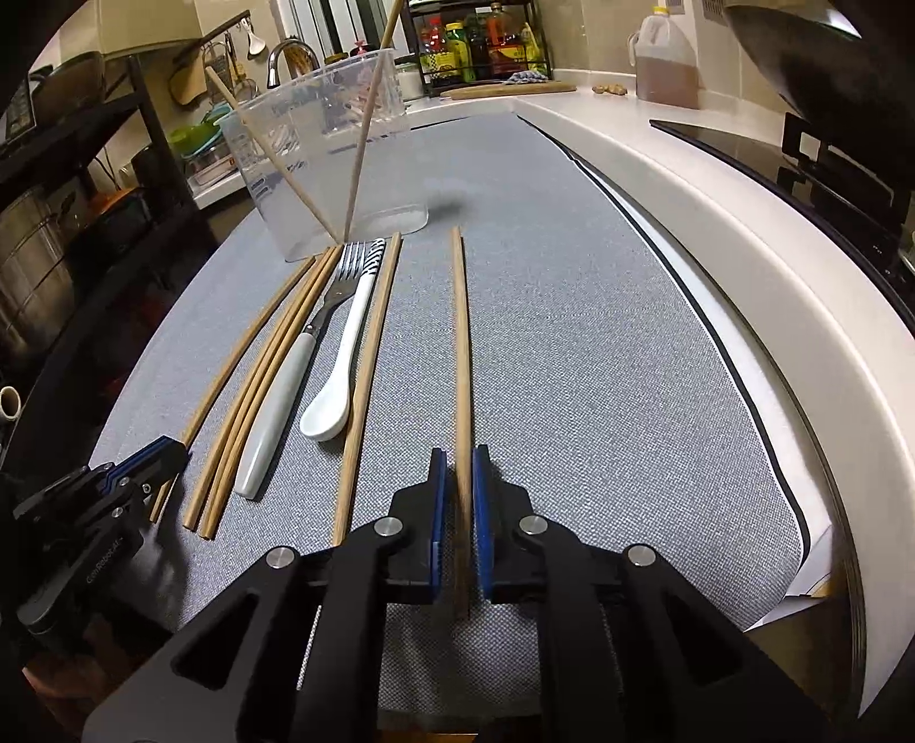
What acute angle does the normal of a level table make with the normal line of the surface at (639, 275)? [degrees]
0

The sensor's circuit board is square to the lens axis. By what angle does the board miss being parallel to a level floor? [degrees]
41

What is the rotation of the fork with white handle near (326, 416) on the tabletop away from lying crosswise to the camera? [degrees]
89

